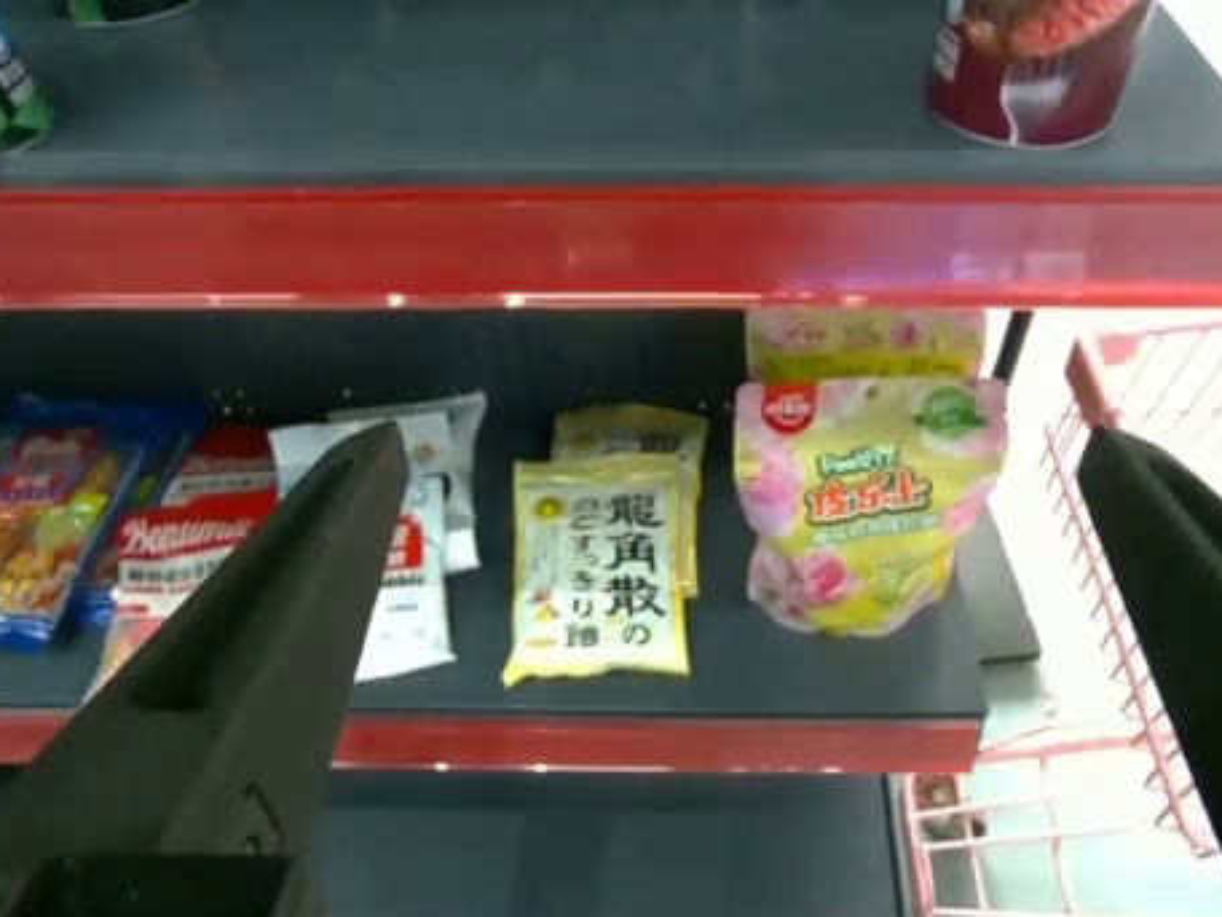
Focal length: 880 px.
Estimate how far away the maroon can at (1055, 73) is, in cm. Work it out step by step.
Physical span ~ 6.5 cm
Endpoints: (931, 73), (1129, 73)
Apparent span = 1129 - 931 = 198 px
Distance = focal length * physical span / apparent span = 880 * 6.5 / 198 = 28.9 cm
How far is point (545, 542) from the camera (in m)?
0.696
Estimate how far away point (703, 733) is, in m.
0.651
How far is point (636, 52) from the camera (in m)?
0.355
